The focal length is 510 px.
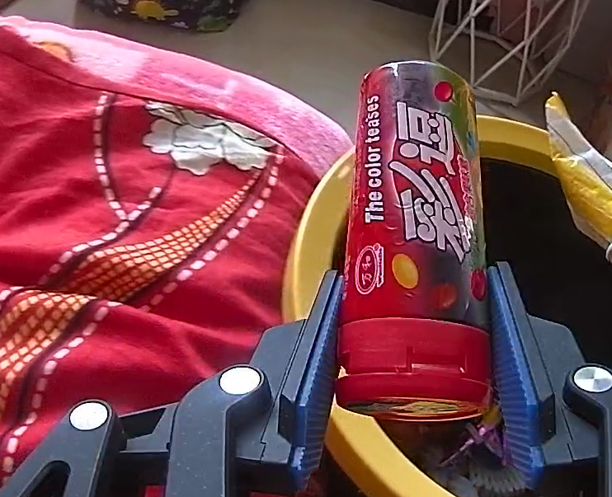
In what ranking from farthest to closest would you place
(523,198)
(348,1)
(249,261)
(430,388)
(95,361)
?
(348,1)
(523,198)
(249,261)
(95,361)
(430,388)

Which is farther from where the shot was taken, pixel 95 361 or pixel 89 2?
pixel 89 2

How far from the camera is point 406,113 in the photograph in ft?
0.392

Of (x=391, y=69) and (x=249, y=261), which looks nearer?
(x=391, y=69)

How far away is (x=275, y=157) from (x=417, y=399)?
22.2cm

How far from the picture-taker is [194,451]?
7.1cm

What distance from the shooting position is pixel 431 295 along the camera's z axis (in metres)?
0.103

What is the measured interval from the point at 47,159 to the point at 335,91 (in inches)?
37.44

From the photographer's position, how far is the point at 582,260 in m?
0.330

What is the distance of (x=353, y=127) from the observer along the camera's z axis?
1.073m

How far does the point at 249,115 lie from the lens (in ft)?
1.053

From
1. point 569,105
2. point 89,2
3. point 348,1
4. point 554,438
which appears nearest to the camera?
point 554,438

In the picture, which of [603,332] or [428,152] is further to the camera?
[603,332]

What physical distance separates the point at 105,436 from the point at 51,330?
0.517ft

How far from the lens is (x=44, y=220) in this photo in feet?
0.793

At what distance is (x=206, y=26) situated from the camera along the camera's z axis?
1156 mm

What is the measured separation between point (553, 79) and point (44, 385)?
1444mm

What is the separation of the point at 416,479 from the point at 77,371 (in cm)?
14.1

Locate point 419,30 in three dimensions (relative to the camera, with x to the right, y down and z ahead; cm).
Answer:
(31.1, -62.0, 132.2)

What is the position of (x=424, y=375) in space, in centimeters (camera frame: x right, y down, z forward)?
(2.2, 2.6, 9.6)

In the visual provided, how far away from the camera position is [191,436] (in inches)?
2.91

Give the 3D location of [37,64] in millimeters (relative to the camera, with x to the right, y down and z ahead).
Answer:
(-171, -102, 267)

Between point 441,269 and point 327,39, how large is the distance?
1248 millimetres
